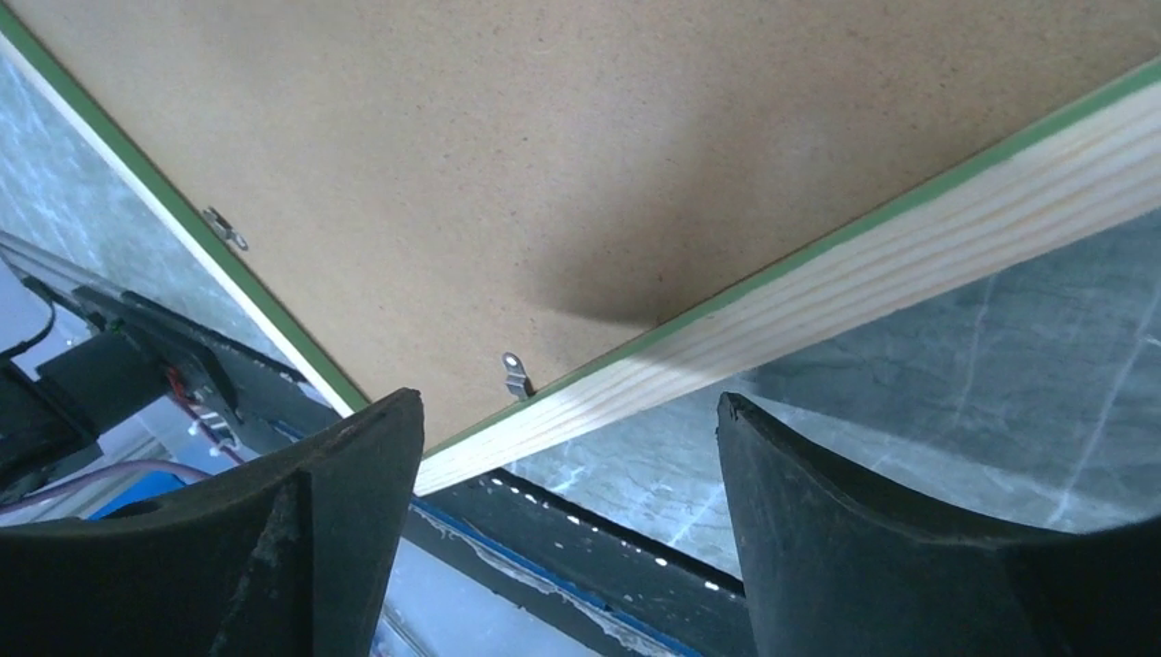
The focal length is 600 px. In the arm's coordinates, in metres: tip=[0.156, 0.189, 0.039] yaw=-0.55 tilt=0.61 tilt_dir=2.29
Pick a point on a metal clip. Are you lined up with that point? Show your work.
Metal clip: at (215, 219)
Spot straight below the gripper: (595, 371)
Offset right in the picture ~ -0.193 m
Offset up in the picture ~ -0.014 m, after correcting for the viewing angle (in raw pixels, the point is above the landing spot)
Picture right, in the arm's axes = (cos(yaw), sin(yaw)) = (cos(-0.55), sin(-0.55)) = (0.853, -0.523)
Picture up, in the arm's axes = (-sin(yaw), cos(yaw)) = (0.523, 0.853)
Move = offset right * picture right + offset up * picture up = -0.193 * (0.853, -0.523) + (-0.014) * (0.523, 0.853) = (-0.172, 0.089) m
New position = tip + move = (0.156, 0.189) + (-0.172, 0.089) = (-0.016, 0.278) m
Distance to move = sqrt((-0.172)**2 + 0.089**2) = 0.194 m
Lined up (within 0.02 m)? 0.194 >= 0.02, so no
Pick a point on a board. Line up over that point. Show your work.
Board: at (727, 126)
Spot straight below the gripper: (595, 371)
Offset right in the picture ~ 0.022 m
Offset up in the picture ~ 0.067 m
Picture right, in the arm's axes = (cos(yaw), sin(yaw)) = (cos(-0.55), sin(-0.55)) = (0.853, -0.523)
Picture up, in the arm's axes = (-sin(yaw), cos(yaw)) = (0.523, 0.853)
Move = offset right * picture right + offset up * picture up = 0.022 * (0.853, -0.523) + 0.067 * (0.523, 0.853) = (0.054, 0.046) m
New position = tip + move = (0.156, 0.189) + (0.054, 0.046) = (0.210, 0.235) m
Distance to move = sqrt(0.054**2 + 0.046**2) = 0.071 m
Lined up already (within 0.02 m)? 0.071 >= 0.02, so no
